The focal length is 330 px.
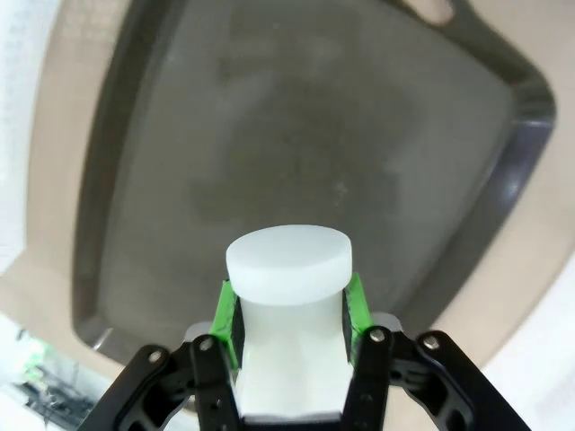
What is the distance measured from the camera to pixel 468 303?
255mm

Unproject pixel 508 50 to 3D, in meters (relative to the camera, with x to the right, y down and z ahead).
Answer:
(0.133, -0.104, 0.144)

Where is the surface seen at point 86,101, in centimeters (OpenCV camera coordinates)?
(-15.1, -9.1, 20.0)

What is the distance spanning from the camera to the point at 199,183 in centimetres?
21.9

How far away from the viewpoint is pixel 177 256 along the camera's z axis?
9.69 inches

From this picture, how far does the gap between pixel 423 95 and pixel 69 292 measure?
0.359 m

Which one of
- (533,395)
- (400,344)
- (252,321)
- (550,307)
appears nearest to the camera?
(400,344)

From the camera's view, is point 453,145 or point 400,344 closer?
point 400,344

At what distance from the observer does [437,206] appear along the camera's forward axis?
21.5cm

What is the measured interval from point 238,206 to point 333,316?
0.399 feet

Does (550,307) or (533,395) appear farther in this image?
(533,395)

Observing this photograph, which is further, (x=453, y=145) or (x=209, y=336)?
(x=453, y=145)

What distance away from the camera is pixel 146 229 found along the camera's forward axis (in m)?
0.237

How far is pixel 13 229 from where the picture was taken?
22.7 centimetres

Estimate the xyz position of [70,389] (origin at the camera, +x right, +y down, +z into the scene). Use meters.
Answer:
(-0.500, 0.380, 0.561)

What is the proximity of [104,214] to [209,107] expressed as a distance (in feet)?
0.385

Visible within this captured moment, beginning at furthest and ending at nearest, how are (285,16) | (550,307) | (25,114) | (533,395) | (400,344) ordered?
(533,395)
(550,307)
(25,114)
(285,16)
(400,344)

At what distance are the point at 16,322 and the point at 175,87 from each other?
393mm

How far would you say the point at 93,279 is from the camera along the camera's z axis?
251mm

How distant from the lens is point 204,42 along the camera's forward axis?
0.178 metres

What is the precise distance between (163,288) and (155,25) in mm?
204

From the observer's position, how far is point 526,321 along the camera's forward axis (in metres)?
0.261

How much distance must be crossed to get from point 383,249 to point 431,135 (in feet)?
0.291
